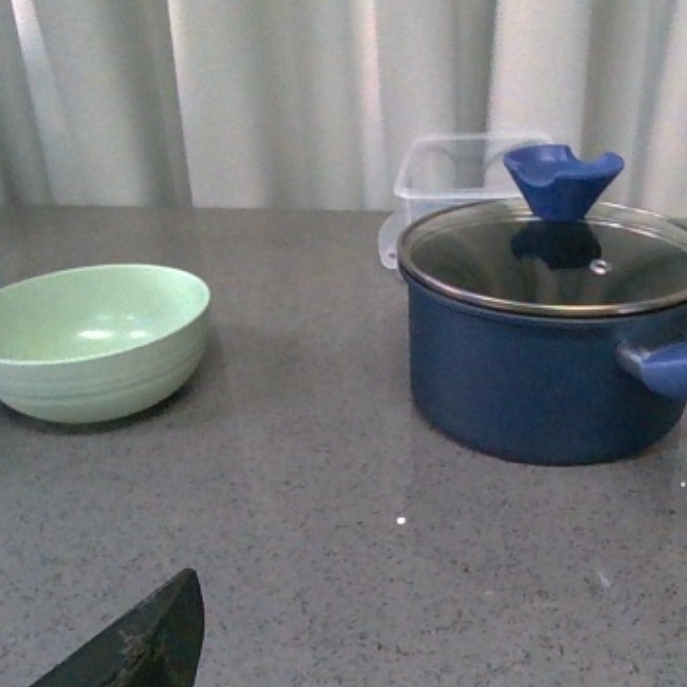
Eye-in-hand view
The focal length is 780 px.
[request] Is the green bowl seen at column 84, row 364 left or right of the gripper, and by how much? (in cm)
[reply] Approximately 18.1 cm left.
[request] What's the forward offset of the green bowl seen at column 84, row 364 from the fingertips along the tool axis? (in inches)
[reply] Approx. 10.2 in.
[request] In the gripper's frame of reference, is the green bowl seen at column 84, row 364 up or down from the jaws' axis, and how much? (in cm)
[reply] The gripper should go 9.4 cm down.
